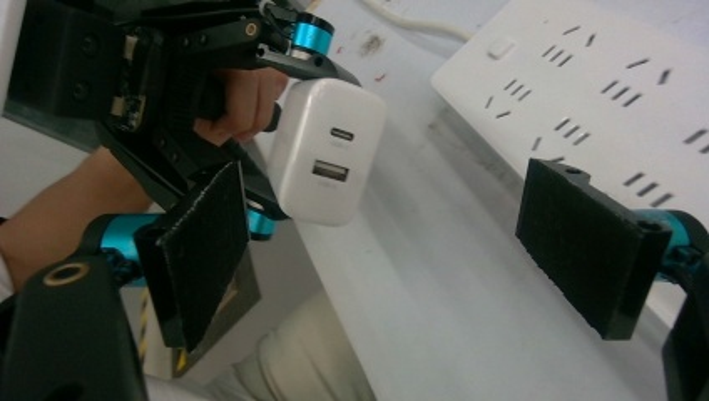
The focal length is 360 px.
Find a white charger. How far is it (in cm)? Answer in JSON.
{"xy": [333, 116], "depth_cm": 11.7}
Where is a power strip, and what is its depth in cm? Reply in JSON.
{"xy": [572, 84], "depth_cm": 18.0}
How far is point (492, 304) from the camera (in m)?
0.19
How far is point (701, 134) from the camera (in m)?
0.14
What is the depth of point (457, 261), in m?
0.21
